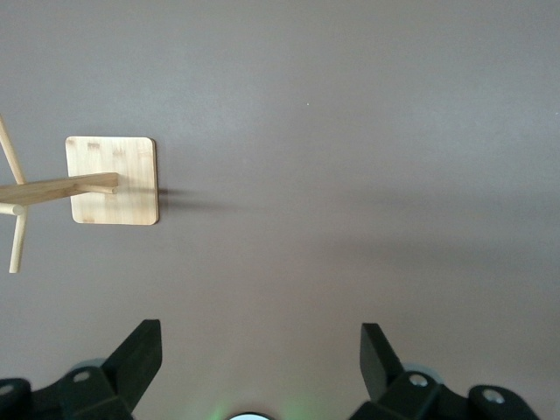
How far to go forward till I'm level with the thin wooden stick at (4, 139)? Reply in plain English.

23.8 centimeters forward.

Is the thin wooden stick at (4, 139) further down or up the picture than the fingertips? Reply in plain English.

In the picture, the thin wooden stick at (4, 139) appears further up.

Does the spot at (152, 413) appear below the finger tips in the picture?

Yes.

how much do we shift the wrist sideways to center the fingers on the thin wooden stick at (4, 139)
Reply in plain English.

Looks like 31.3 centimeters left.

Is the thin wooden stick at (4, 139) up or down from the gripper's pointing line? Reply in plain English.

You'd move up.

